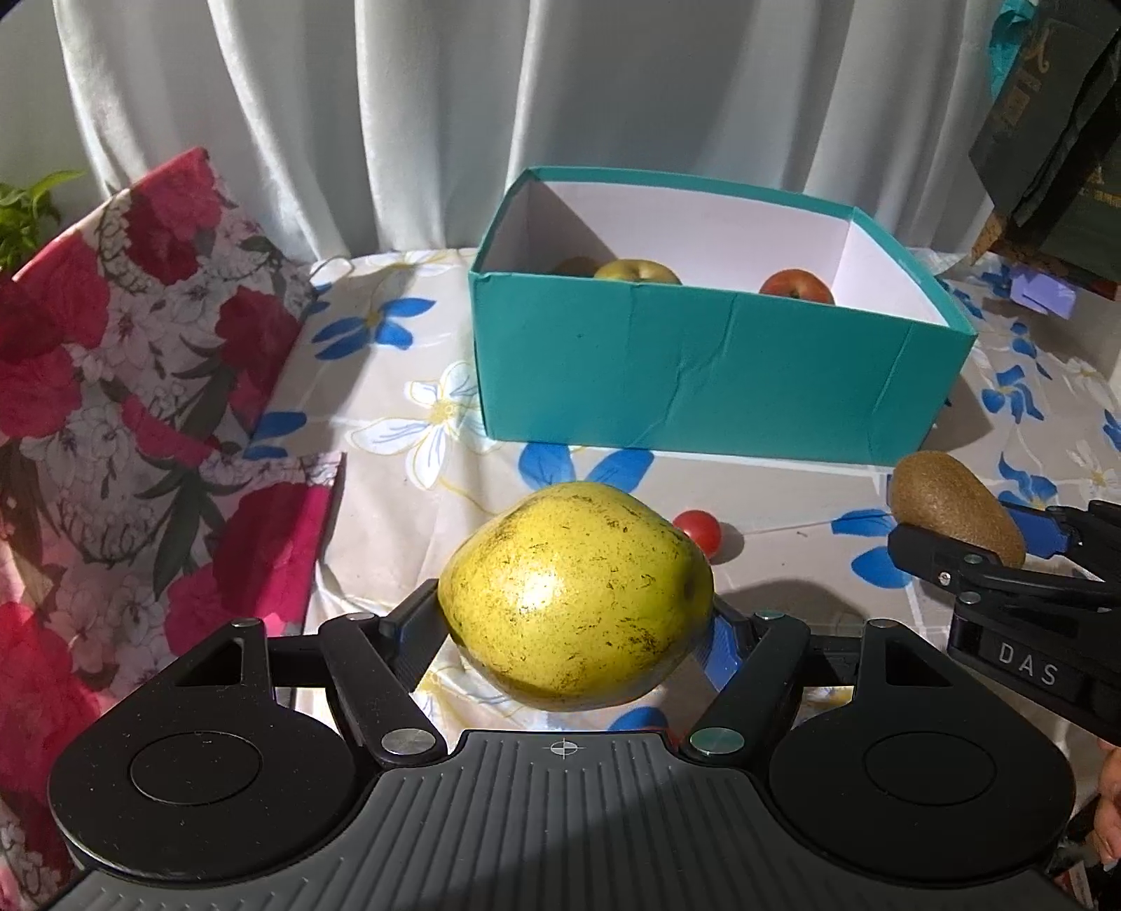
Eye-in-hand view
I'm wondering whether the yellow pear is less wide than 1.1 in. no
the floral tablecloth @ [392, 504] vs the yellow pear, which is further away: the floral tablecloth
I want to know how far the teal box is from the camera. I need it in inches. approximately 10.4 in
